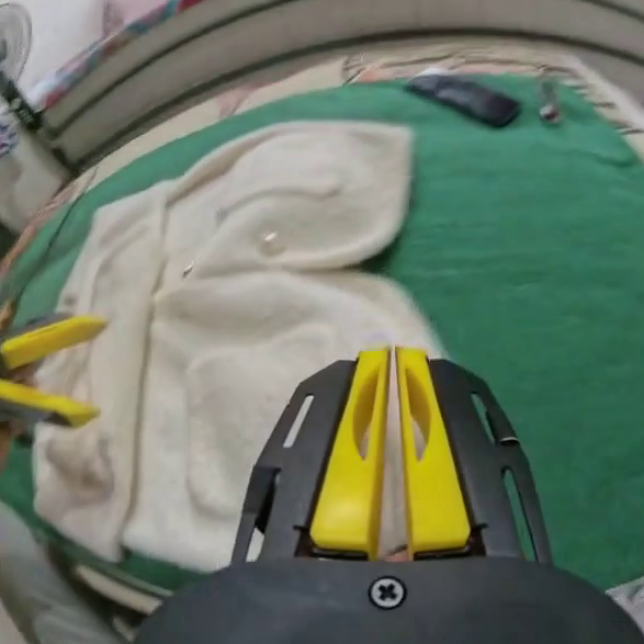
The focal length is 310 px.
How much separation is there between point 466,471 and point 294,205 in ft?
1.144

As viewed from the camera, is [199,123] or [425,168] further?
[199,123]

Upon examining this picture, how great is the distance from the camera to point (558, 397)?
0.207 metres

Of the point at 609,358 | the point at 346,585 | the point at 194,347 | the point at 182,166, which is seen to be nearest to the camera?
the point at 346,585

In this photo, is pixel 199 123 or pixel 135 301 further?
pixel 199 123

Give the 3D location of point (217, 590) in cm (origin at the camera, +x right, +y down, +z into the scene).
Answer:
(-2.3, 4.9, 4.4)

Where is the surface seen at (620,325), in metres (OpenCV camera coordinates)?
(0.290, -0.006, 0.208)

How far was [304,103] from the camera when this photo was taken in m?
0.550

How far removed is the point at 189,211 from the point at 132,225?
0.500ft

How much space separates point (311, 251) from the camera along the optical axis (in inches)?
13.49

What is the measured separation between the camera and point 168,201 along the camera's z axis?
1.641 ft

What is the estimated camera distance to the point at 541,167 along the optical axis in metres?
0.325

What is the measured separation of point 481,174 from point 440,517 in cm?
42.0

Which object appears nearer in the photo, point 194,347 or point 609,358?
point 609,358

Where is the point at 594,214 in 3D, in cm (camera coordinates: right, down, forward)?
(32.1, -14.7, 26.8)

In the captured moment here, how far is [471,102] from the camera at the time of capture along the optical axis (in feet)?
1.375

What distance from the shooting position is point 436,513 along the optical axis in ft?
0.185

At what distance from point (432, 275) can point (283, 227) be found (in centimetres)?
17.9

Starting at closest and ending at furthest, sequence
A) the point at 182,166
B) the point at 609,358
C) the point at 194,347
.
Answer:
the point at 609,358
the point at 194,347
the point at 182,166

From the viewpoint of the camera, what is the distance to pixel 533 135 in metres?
0.359

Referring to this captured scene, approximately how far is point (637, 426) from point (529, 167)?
1.163 feet

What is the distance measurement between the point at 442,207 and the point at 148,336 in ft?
1.307

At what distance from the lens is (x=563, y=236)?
10.71 inches
